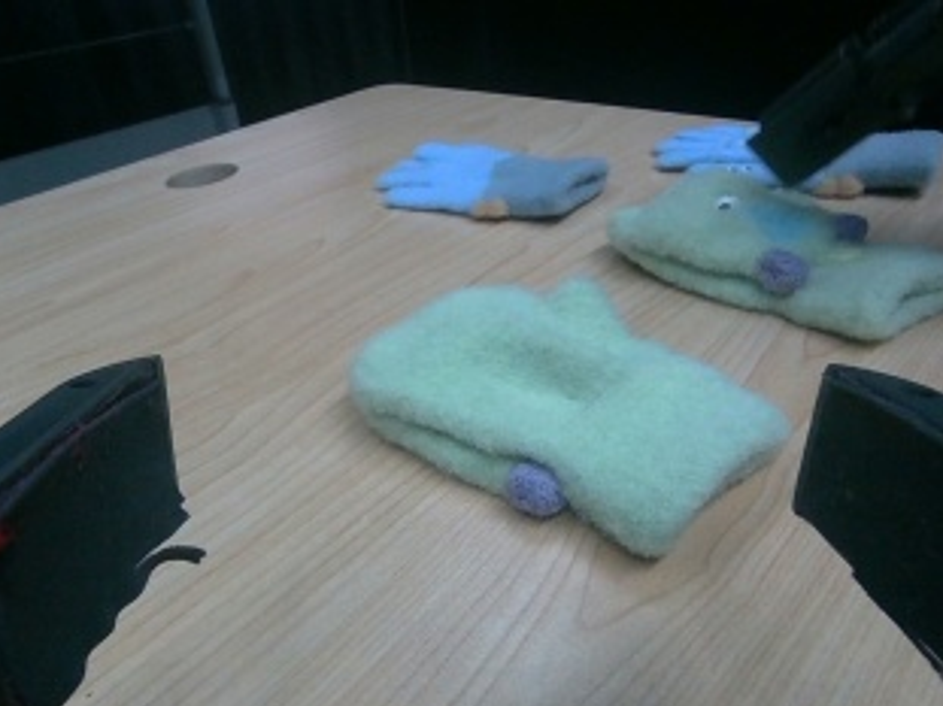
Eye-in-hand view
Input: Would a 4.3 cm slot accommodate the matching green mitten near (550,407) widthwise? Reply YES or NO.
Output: NO.
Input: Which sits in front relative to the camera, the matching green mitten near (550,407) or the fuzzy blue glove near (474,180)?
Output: The matching green mitten.
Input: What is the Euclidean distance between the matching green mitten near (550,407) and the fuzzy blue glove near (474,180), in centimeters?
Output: Roughly 20.7 cm.
